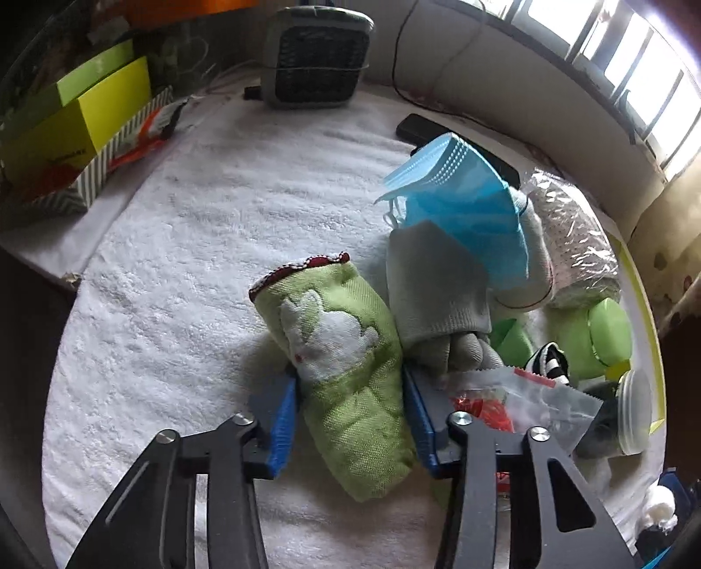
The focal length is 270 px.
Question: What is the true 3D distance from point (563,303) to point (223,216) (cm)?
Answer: 26.2 cm.

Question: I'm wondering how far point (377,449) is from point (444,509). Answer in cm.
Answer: 7.2 cm.

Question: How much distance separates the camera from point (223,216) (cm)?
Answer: 16.5 cm.

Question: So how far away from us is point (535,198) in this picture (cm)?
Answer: 19.3 cm.

